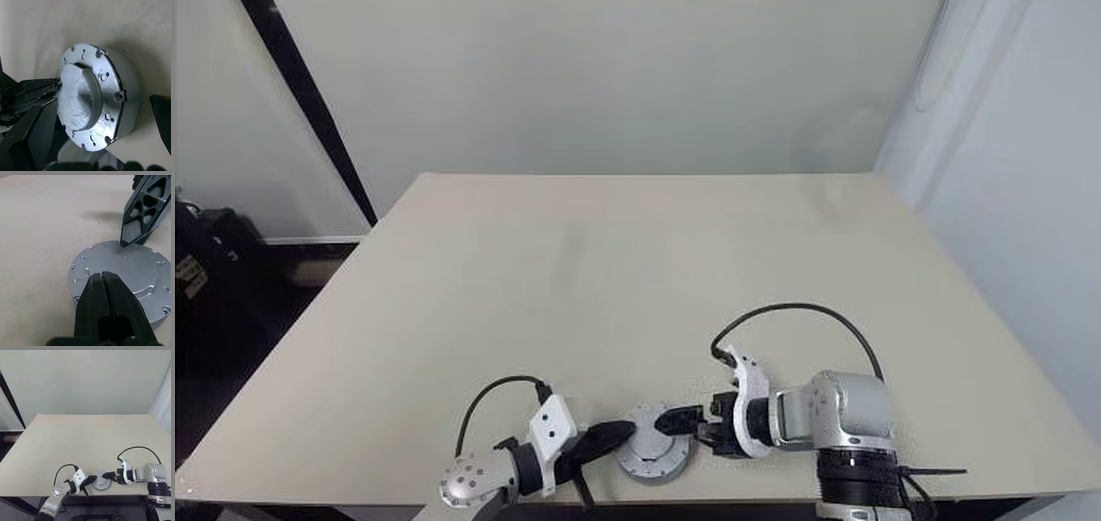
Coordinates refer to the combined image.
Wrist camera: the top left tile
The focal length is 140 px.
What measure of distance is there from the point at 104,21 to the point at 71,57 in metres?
0.052

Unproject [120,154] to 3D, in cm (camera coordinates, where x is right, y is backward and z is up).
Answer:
(3.5, -13.7, -6.8)

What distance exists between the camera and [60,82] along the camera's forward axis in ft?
0.455

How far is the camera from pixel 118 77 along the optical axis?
0.095 meters

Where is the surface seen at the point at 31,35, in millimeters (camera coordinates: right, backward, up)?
(-106, -277, 97)

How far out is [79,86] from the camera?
0.115 metres

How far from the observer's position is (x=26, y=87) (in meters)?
0.146

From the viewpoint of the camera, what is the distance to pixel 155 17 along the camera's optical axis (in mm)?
105

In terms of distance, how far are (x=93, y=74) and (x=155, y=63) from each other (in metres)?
0.048

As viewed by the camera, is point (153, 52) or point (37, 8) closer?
point (153, 52)

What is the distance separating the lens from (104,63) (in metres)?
0.100

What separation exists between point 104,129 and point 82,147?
42 millimetres

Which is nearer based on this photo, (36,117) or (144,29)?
(36,117)

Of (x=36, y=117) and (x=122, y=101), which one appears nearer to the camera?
(x=36, y=117)

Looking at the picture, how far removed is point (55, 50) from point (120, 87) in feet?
0.499

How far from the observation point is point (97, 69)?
0.108 metres

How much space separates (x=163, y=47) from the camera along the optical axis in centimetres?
10.2
